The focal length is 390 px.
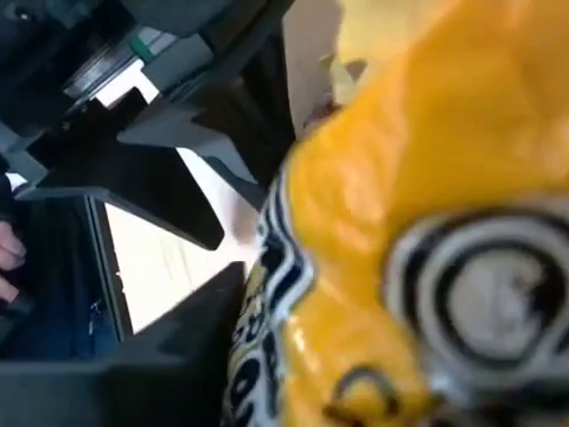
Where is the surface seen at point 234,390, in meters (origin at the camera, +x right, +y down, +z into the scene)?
(-0.009, 0.031, 0.066)

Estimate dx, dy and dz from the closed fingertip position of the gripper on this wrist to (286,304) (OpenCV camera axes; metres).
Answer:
(-0.007, -0.003, -0.045)

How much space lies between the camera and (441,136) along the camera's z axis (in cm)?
5.9

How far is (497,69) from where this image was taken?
61 millimetres

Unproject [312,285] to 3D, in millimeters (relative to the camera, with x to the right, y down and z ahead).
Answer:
(4, 12, 63)

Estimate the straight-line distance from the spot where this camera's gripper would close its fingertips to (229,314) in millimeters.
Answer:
35

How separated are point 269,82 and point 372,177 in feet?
0.216

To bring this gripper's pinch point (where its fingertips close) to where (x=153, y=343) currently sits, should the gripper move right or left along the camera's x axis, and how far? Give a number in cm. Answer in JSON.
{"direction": "left", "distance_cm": 2.9}

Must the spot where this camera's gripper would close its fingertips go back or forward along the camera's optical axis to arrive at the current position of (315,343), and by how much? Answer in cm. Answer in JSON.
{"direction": "back", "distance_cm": 4.9}

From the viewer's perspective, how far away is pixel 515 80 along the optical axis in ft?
0.200

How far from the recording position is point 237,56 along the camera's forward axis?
10.7cm

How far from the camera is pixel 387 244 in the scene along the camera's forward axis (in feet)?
0.194

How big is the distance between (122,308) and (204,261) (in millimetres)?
110

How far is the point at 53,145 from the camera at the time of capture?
0.135 meters

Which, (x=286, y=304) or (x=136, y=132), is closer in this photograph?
(x=286, y=304)

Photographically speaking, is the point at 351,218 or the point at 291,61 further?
the point at 291,61

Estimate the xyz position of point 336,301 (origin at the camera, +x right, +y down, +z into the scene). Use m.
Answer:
(0.008, 0.014, 0.061)

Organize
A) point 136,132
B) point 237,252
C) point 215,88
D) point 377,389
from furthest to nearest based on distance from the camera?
1. point 237,252
2. point 136,132
3. point 215,88
4. point 377,389

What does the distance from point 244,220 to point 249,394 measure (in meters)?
0.106

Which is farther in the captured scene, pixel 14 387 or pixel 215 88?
pixel 215 88

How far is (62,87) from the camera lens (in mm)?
124

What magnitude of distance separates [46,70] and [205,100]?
5.5 centimetres

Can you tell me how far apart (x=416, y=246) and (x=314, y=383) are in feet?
0.084

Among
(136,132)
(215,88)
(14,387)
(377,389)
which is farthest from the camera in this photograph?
(136,132)

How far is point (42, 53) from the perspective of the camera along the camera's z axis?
0.360 ft

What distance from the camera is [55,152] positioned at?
0.134 m
